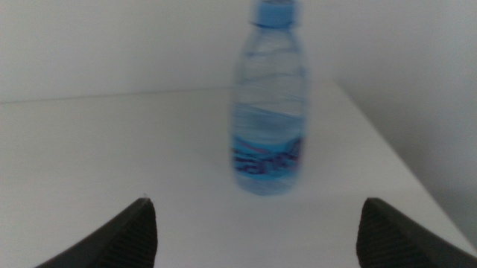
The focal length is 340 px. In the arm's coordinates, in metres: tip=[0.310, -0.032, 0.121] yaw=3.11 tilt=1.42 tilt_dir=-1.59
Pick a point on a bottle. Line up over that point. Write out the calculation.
Bottle: pixel (269, 91)
Spot straight below the gripper: below the picture
Gap right in the picture ≈ 0.017 m
Gap up in the picture ≈ 0.156 m
Picture right, in the arm's axes = (cos(yaw), sin(yaw)) = (cos(3.11), sin(3.11)) = (-1.000, 0.032)
Picture up, in the arm's axes = (-sin(yaw), cos(yaw)) = (-0.032, -1.000)
Move = gap right × picture right + gap up × picture up = 0.017 × (-1.000, 0.032) + 0.156 × (-0.032, -1.000) = (-0.022, -0.155) m
Target = tip + move = (0.310, -0.032) + (-0.022, -0.155) = (0.288, -0.187) m
Length of the move = √((-0.022)² + (-0.155)²) = 0.157 m
Lined up before moving (within 0.02 m)? 0.157 ≥ 0.02, so no
